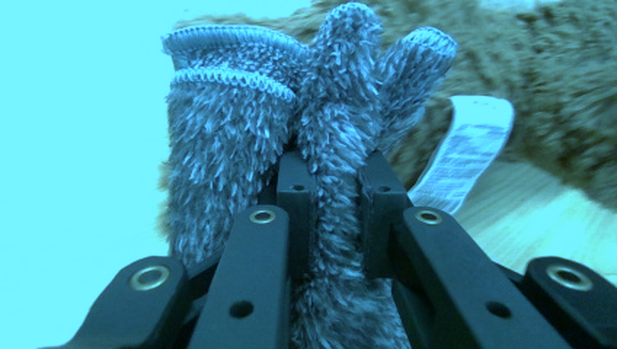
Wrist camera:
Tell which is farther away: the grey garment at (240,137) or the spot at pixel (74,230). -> The spot at pixel (74,230)
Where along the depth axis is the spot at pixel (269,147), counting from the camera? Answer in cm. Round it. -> 10 centimeters
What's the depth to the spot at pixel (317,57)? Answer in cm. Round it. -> 10 centimeters
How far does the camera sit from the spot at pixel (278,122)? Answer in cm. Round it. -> 10 centimeters
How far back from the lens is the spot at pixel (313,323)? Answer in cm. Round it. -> 8 centimeters
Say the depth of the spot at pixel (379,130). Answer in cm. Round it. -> 10 centimeters
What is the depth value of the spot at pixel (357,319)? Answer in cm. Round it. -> 8 centimeters
